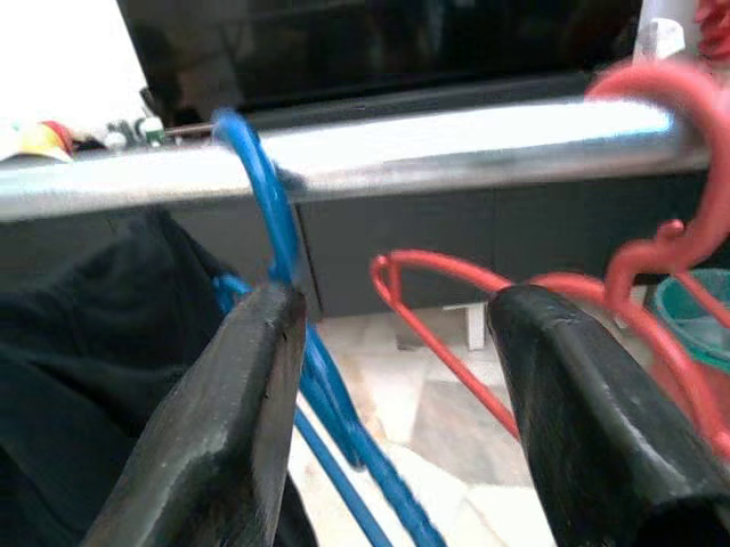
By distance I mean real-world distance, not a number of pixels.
Q1. Judging from the image, how far is the point at (159,133) from the point at (613,386)?
A1. About 1200 millimeters, straight-line.

Q2. Judging from the image, how far is the point at (509,319) from the point at (162,90)?
A2. About 1094 millimeters, straight-line.

Q3. Judging from the image, how far is the point at (606,357) from the point at (126,29)?
A3. About 1246 millimeters, straight-line.

Q4. Estimate the extra distance from the camera to the point at (126,29) compared with the point at (606,357).
A4. It's 963 millimeters farther away.

Q5. Range to the point at (509,319)?
A5. Maybe 89 millimeters.

